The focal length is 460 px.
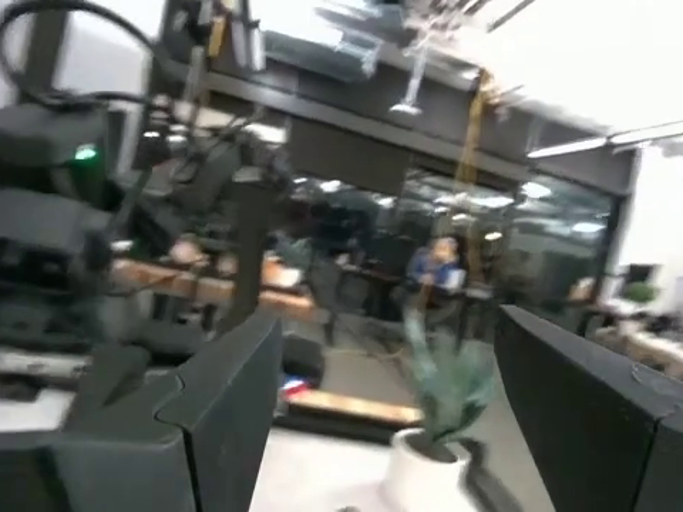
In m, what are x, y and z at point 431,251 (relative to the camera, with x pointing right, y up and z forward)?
(0.839, 0.047, 4.252)

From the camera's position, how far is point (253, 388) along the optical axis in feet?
0.275

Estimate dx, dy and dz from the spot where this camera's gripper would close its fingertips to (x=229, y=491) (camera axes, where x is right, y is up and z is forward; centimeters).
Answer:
(-3.2, -1.9, -3.5)

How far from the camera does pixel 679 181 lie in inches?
163.45

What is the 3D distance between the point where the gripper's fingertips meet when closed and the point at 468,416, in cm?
52.1

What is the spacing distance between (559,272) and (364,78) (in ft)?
8.857

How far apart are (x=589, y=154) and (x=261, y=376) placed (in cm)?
528.3

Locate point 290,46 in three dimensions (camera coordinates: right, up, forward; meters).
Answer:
(-0.408, 1.703, 3.743)

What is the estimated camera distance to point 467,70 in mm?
4131

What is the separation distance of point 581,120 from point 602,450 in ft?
16.733

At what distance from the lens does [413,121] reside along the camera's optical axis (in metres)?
4.194

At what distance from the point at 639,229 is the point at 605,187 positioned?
23.25 inches

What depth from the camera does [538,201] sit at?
4.494 meters

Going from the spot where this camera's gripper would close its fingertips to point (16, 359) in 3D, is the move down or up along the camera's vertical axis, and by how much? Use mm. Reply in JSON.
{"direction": "down", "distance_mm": 38}

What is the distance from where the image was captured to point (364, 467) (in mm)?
739

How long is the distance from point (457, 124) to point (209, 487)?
454.4cm

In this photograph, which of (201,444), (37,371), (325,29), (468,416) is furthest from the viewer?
(325,29)

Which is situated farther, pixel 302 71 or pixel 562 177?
pixel 562 177

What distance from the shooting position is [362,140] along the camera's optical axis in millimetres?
4106

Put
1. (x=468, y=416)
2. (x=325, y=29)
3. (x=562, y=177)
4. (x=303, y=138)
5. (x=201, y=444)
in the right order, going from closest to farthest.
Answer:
(x=201, y=444) < (x=468, y=416) < (x=325, y=29) < (x=303, y=138) < (x=562, y=177)

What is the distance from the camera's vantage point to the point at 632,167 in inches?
182.24

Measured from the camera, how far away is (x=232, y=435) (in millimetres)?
74

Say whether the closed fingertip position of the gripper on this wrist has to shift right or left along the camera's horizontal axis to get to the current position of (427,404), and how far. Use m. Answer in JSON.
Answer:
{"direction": "right", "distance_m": 0.095}

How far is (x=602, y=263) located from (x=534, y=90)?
1.851 metres

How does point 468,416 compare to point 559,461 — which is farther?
point 468,416

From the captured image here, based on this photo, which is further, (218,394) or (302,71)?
(302,71)

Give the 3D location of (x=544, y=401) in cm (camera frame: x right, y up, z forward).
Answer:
(3.7, -2.7, 8.3)
